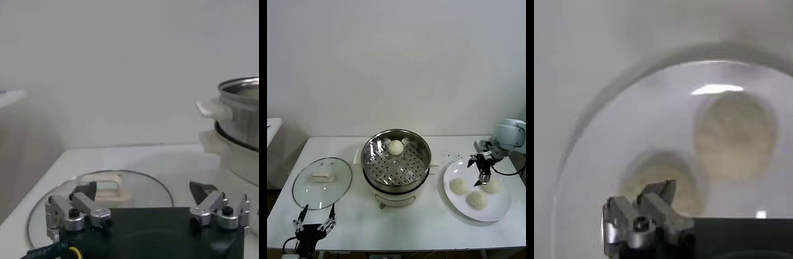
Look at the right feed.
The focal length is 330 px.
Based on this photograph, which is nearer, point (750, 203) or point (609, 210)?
point (609, 210)

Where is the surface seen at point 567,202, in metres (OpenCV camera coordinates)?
(-0.087, 0.068, 0.336)

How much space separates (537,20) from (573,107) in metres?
0.097

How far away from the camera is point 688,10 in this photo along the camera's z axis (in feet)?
1.140

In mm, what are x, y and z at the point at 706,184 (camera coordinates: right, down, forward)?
(44, 56, 340)

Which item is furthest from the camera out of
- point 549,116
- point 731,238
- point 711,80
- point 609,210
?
point 549,116

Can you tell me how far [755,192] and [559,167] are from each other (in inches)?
7.86

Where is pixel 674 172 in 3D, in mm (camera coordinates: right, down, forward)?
(13, 42, 340)

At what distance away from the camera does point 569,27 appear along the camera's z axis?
0.359 metres

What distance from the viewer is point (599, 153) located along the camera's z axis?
338 mm

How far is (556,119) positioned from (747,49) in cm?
20.9

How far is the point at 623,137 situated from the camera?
1.110 feet

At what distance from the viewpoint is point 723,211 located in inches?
13.33

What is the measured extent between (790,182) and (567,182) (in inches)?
8.61

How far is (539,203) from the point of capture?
1.174ft

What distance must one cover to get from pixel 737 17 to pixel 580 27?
165 millimetres

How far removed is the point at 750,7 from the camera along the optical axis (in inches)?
13.44

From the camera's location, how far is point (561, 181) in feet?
1.095

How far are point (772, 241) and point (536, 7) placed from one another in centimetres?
33.1

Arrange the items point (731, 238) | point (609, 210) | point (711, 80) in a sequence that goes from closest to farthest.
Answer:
point (731, 238) < point (609, 210) < point (711, 80)

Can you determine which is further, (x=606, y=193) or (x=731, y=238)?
(x=606, y=193)

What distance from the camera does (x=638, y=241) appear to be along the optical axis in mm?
149
